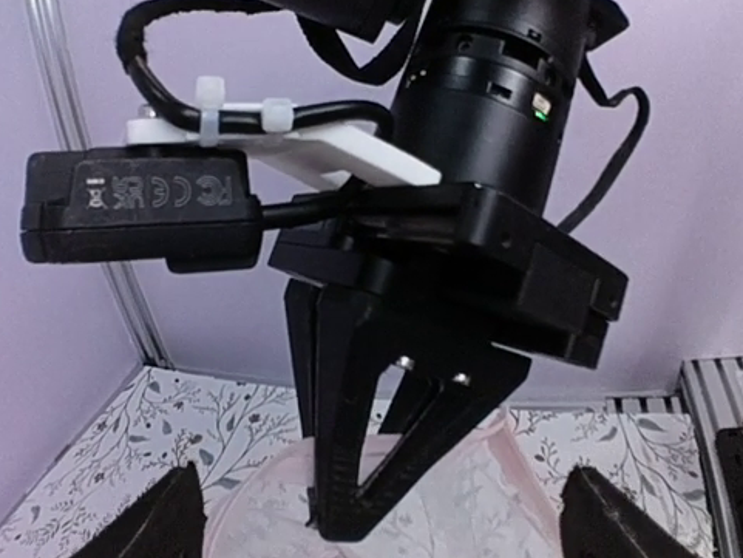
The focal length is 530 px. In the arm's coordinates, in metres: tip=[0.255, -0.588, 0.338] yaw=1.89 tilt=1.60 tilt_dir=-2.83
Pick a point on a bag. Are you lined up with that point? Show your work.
Bag: pixel (479, 513)
Where the gripper would land, going straight down: below the picture
Offset right in the picture ≈ 0.045 m
Offset up in the picture ≈ 0.216 m
Picture right, in the arm's axes = (cos(yaw), sin(yaw)) = (cos(1.89), sin(1.89)) = (-0.314, 0.949)
Picture up, in the arm's axes = (-sin(yaw), cos(yaw)) = (-0.949, -0.314)
Move = offset right × picture right + offset up × picture up = 0.045 × (-0.314, 0.949) + 0.216 × (-0.949, -0.314) = (-0.219, -0.025) m
Target = tip + move = (0.255, -0.588) + (-0.219, -0.025) = (0.036, -0.613) m
Length of the move = √((-0.219)² + (-0.025)²) = 0.220 m
Lined up (within 0.02 m)? 0.220 ≥ 0.02, so no
